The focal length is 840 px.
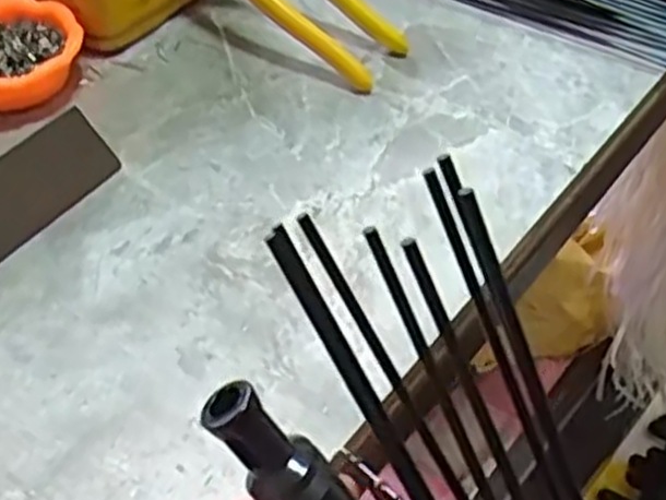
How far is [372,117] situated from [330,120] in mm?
23

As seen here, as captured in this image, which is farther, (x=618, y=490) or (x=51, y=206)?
(x=618, y=490)

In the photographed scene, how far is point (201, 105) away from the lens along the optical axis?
44.0cm

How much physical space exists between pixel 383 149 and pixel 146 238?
0.125m

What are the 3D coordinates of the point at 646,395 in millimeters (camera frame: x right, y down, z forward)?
(408, 189, 1116)

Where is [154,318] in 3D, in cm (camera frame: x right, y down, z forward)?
(-7.3, 2.8, 34.6)

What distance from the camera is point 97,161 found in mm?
398

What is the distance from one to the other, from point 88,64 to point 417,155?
0.191 metres

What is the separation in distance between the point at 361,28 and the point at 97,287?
0.219 m

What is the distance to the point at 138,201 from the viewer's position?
393mm

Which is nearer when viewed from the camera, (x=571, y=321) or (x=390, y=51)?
(x=390, y=51)

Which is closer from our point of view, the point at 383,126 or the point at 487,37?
the point at 383,126

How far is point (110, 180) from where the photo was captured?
39.9 centimetres

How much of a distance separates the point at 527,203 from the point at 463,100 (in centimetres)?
8.0

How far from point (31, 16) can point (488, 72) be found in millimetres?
254

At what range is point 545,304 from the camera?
105.2cm

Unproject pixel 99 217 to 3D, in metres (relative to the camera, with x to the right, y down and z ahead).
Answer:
(-0.107, -0.015, 0.384)

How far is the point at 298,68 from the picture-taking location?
0.460 metres

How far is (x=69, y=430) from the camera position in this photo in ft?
1.025

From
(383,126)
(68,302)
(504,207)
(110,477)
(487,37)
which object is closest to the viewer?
(110,477)

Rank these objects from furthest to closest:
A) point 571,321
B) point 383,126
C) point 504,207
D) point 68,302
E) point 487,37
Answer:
point 571,321 → point 487,37 → point 383,126 → point 504,207 → point 68,302

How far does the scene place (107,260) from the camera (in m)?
0.367

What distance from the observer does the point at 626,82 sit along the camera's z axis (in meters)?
0.454
